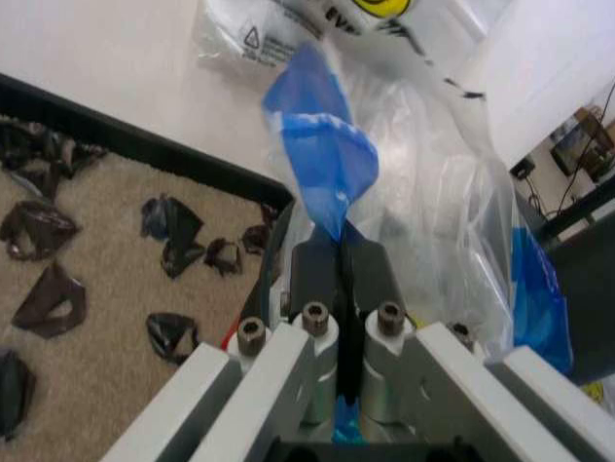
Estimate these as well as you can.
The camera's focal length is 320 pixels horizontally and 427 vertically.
[request] Need the farther of pixel (x=184, y=181) and pixel (x=519, y=132) from the camera.
[reply] pixel (x=519, y=132)
[request] Any idea how far pixel (x=210, y=338) is from pixel (x=127, y=96)?
[reply] roughly 0.273 meters
[request] Estimate depth: pixel (x=126, y=360).
[reply] roughly 0.378 meters
[request] Find the distance between pixel (x=127, y=96) and the camera.
[reply] roughly 0.427 meters
[request] Report the depth value at pixel (x=232, y=259).
[reply] roughly 0.519 meters
[request] Can you estimate how far pixel (x=232, y=259) is from pixel (x=184, y=181)?
[reply] roughly 0.127 meters
